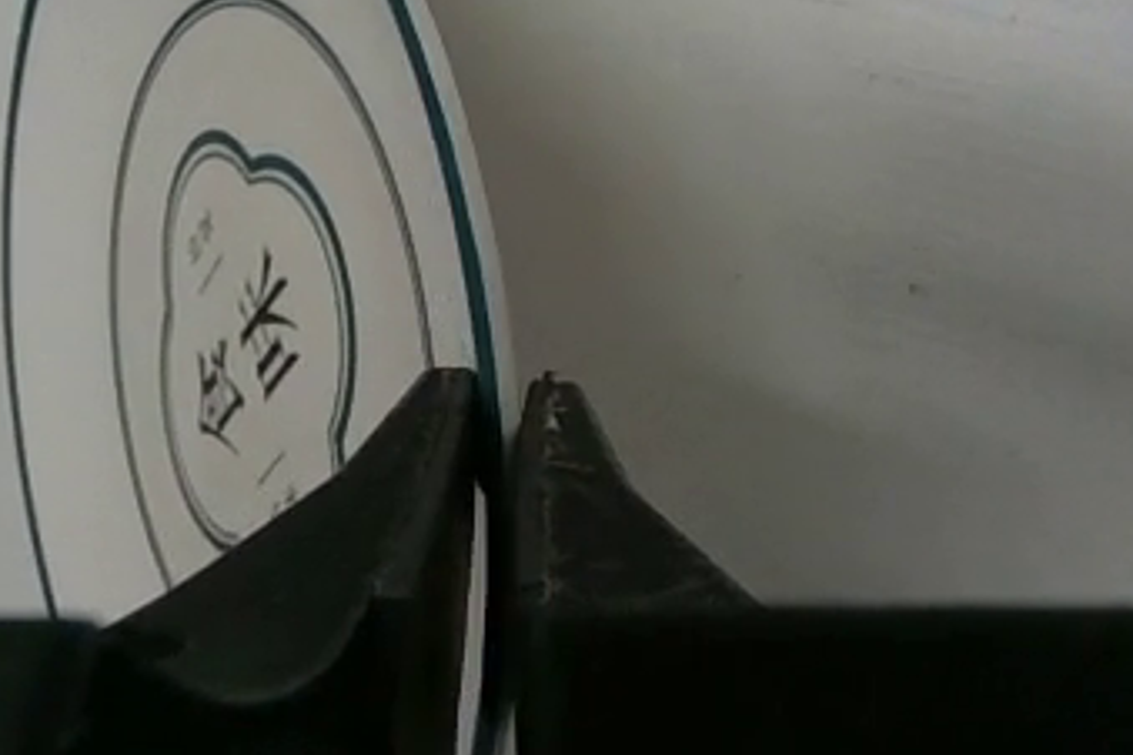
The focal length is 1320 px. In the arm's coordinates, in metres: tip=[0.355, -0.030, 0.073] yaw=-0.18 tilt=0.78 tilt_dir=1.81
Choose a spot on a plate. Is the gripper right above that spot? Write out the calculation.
Plate: at (225, 315)
Going straight down, the gripper lands at: (664, 298)
Error right in the image: about -0.051 m
Error up in the image: about 0.002 m
Image right, in the arm's axes = (cos(yaw), sin(yaw)) = (cos(-0.18), sin(-0.18)) = (0.984, -0.179)
Image up, in the arm's axes = (-sin(yaw), cos(yaw)) = (0.179, 0.984)
Move = error right * image right + error up * image up = -0.051 * (0.984, -0.179) + 0.002 * (0.179, 0.984) = (-0.050, 0.011) m
New position = tip + move = (0.355, -0.030) + (-0.050, 0.011) = (0.305, -0.019) m
Length of the move = sqrt((-0.050)^2 + 0.011^2) = 0.051 m
Lined up (within 0.02 m)? 0.051 >= 0.02, so no
